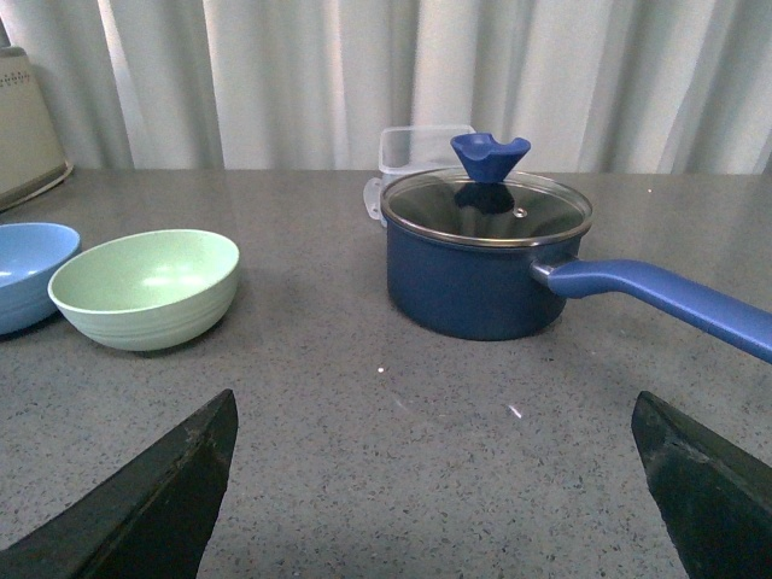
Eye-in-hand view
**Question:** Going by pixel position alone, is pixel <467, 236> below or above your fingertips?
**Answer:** above

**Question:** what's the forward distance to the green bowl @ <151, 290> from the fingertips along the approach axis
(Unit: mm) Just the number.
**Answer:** 291

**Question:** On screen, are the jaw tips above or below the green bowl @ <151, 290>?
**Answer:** below

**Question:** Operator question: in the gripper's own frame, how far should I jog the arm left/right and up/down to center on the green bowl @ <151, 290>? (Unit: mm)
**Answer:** left: 217, then down: 138

